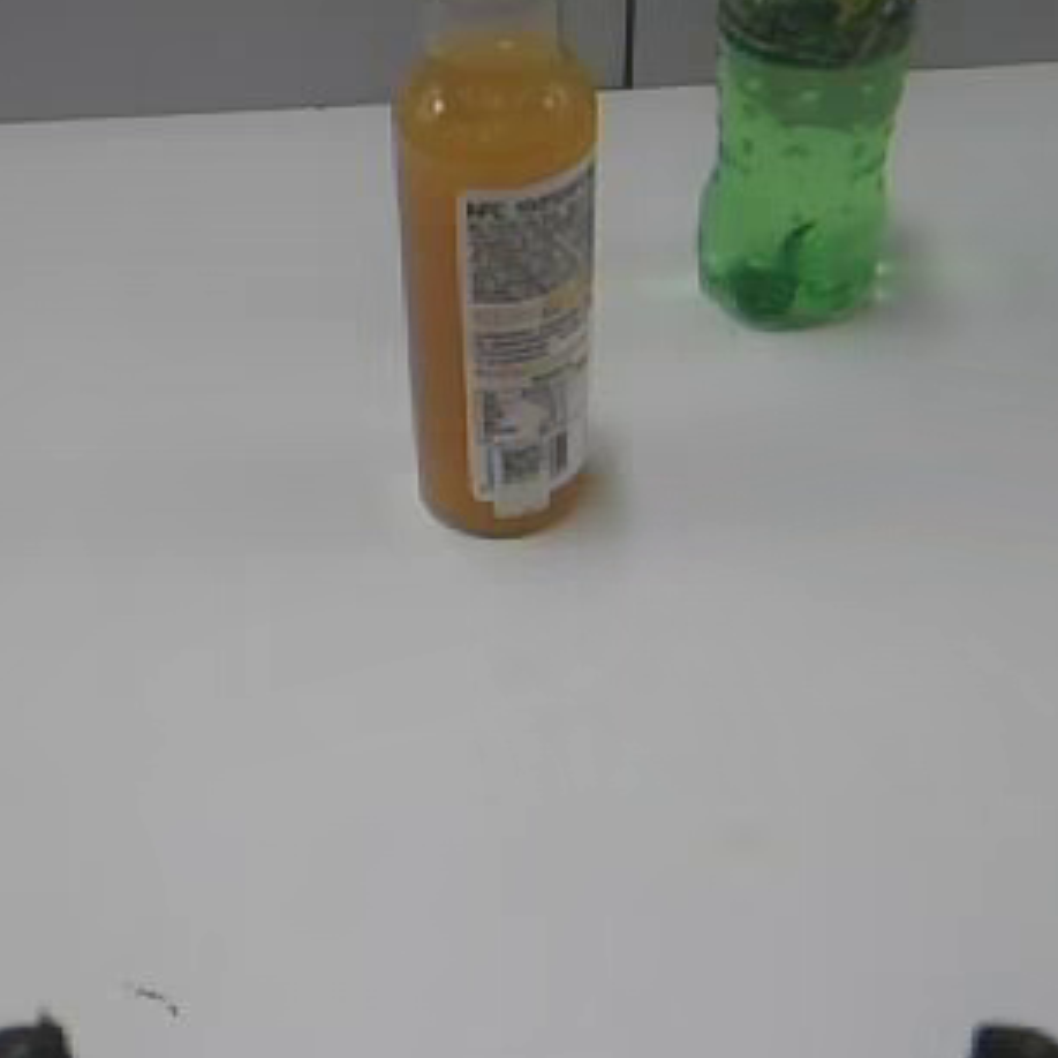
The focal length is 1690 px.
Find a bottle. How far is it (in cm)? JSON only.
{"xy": [492, 119], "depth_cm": 41.1}
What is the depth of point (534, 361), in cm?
45.7
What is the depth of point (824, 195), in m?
0.54
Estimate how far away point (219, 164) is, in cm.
65.1
